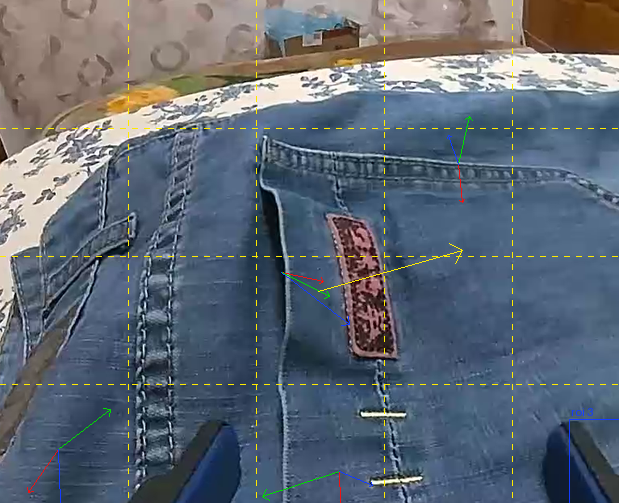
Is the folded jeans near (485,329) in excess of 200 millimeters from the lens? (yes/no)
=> No.
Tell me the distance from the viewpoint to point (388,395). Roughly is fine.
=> 114 millimeters, roughly.
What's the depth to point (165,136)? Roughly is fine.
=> 202 millimeters.
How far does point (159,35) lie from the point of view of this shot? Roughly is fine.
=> Looks like 1855 millimeters.
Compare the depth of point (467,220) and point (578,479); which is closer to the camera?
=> Point (578,479) is nearer the lens.
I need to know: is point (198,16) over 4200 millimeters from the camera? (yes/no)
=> No.
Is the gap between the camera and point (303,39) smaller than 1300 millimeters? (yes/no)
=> No.
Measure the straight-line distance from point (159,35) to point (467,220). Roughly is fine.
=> Best guess: 2029 millimeters.
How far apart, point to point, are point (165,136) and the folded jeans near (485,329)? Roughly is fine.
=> Around 149 millimeters, point to point.
